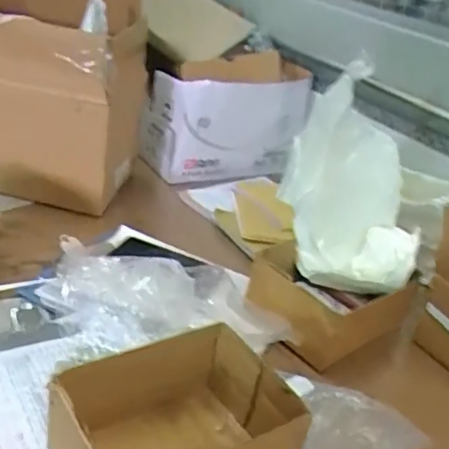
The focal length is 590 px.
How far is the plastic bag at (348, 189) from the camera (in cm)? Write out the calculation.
Endpoints: (346, 67), (404, 286)
Actual span ≈ 29.6 cm
Span in the image = √((404 - 346)² + (286 - 67)²) = 227 px
Distance = focal length × actual span / span in the image = 590 × 29.6 / 227 = 76.9 cm
